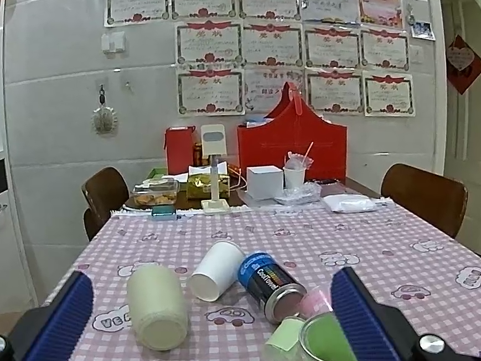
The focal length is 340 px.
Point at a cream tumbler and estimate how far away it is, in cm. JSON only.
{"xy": [156, 302], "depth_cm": 39.3}
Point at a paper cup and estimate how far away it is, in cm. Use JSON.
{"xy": [212, 277], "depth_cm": 49.2}
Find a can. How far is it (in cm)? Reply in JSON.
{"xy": [267, 282], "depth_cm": 44.4}
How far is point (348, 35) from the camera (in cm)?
132.4
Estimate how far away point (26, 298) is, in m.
1.475
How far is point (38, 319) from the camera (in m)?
0.080
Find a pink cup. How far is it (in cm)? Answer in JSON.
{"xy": [316, 302], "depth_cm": 39.9}
